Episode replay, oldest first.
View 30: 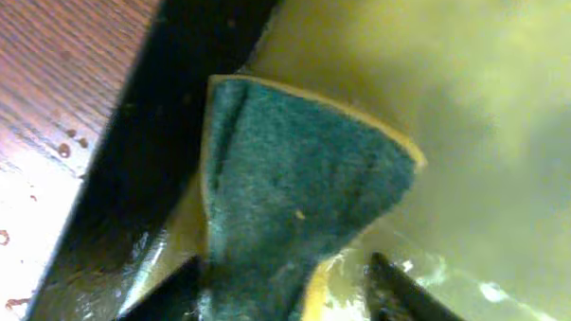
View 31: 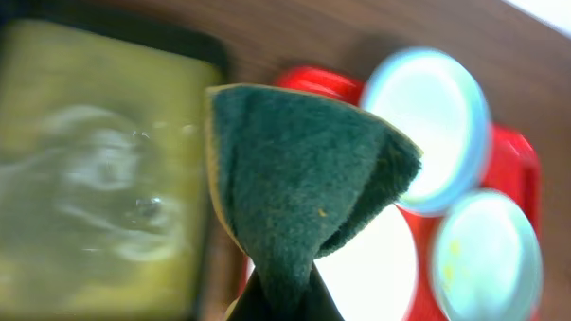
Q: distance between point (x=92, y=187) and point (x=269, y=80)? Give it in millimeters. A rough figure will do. 191 millimetres.
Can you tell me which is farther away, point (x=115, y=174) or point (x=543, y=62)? Point (x=543, y=62).
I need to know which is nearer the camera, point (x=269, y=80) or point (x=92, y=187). Point (x=92, y=187).
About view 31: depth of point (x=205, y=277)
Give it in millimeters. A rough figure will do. 281 millimetres.
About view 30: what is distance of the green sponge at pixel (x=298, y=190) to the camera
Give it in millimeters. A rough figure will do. 82 millimetres.
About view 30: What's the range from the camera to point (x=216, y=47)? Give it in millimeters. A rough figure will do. 78 millimetres.
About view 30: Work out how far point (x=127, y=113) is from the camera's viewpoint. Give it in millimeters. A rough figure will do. 64 millimetres.
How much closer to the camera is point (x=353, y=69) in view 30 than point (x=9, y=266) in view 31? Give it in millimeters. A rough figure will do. 144 millimetres.
